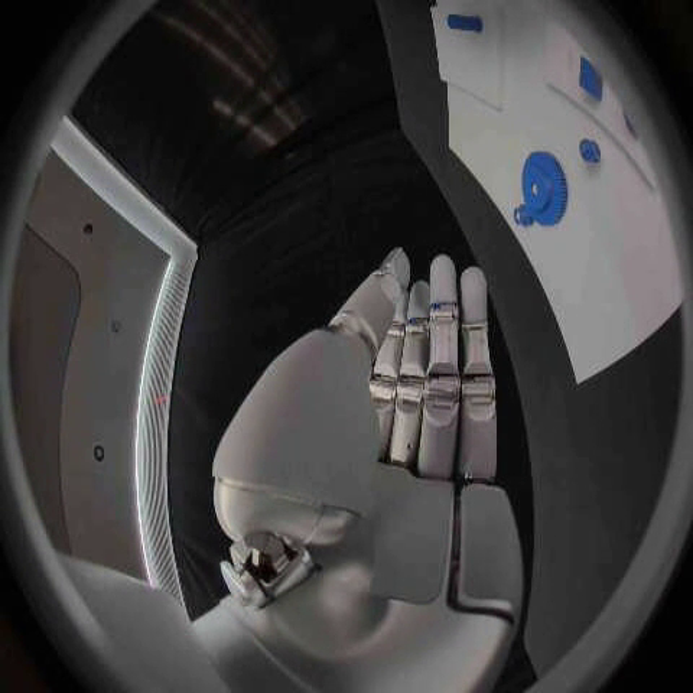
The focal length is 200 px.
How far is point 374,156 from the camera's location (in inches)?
38.70

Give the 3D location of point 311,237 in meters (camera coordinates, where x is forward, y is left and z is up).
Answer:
(0.956, 0.196, 0.454)

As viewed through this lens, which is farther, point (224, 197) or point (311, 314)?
point (224, 197)

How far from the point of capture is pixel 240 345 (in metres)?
0.93

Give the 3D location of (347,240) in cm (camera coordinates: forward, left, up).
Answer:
(88.0, 0.7, 40.1)

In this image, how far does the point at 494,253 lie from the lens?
26.3cm

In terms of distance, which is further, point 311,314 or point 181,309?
point 181,309

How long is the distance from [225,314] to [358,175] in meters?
1.01

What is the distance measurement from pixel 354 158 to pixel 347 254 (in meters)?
0.64

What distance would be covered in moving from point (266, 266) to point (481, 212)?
1028mm

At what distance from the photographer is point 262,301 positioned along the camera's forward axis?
0.95 metres

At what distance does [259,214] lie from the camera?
1.17 m

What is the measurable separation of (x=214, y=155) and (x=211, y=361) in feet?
3.62

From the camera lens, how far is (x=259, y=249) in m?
1.06

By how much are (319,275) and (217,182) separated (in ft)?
3.55

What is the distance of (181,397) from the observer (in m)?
1.01

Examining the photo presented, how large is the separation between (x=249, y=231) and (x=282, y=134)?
580mm

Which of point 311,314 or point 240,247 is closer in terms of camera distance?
point 311,314

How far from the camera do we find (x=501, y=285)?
0.27 meters

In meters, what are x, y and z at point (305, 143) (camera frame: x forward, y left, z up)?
(1.060, 0.298, 1.115)

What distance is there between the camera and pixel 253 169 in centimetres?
108.9
